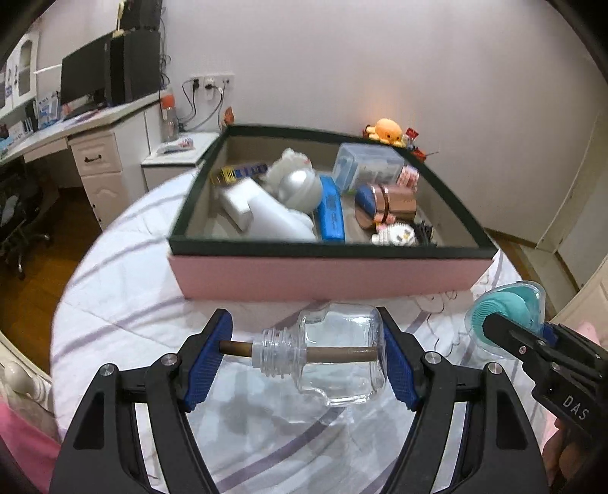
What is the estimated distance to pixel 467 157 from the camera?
1212 mm

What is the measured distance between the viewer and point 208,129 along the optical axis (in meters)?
1.12

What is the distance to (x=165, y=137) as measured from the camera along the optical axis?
100.5 cm

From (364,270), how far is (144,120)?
45.88 inches

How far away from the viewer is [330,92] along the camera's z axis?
39.82 inches

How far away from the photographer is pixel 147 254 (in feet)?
0.58

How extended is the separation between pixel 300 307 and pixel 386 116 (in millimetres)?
1318

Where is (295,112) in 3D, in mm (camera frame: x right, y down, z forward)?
(-16, -731, 1093)

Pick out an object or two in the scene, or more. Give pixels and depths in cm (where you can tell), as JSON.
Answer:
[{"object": "blue case", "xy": [333, 214], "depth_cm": 22.6}, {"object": "clear tub", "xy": [369, 167]}, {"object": "pink box", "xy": [327, 271], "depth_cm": 14.7}, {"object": "white bottle", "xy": [266, 216], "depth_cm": 15.2}, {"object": "clear glass bottle", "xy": [338, 357]}, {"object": "desk", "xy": [95, 125]}]

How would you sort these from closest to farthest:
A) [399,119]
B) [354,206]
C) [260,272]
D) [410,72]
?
[260,272] → [354,206] → [410,72] → [399,119]

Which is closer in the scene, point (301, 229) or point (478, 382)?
point (478, 382)

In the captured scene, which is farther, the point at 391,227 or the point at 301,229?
the point at 391,227

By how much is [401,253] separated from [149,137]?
3.963 ft

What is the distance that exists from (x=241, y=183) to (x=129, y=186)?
0.93 m

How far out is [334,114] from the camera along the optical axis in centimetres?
110.0

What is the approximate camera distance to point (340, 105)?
1.07 meters

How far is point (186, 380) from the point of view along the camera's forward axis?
6.2 cm

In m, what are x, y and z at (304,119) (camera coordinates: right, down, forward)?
(0.033, -0.706, 1.122)
